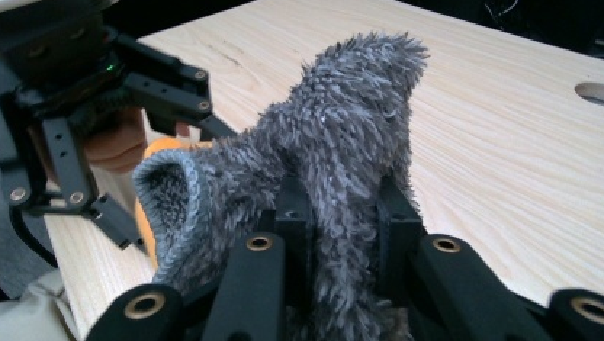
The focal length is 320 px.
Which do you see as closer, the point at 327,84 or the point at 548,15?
the point at 327,84

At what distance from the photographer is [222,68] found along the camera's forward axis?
1.426ft

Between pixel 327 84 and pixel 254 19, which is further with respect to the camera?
pixel 254 19

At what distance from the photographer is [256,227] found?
92 millimetres

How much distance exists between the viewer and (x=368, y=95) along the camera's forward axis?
0.283 ft

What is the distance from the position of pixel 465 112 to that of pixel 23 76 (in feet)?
1.179

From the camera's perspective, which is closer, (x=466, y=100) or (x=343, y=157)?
(x=343, y=157)

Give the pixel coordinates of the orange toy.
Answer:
[158,147]

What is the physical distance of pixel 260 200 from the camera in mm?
93

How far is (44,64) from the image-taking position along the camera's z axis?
153 mm

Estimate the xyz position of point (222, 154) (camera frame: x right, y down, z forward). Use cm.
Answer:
(-2.4, -0.5, 9.7)

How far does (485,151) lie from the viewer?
293mm

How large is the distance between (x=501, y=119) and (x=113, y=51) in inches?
13.64

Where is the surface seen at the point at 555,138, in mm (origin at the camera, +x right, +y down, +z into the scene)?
(243, -31, 300)

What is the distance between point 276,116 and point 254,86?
0.323 metres

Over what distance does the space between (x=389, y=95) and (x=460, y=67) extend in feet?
1.236

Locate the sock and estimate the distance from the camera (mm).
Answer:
(344, 132), 83 mm

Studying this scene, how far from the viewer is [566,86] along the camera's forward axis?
36.0cm

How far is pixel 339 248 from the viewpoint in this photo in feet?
0.256
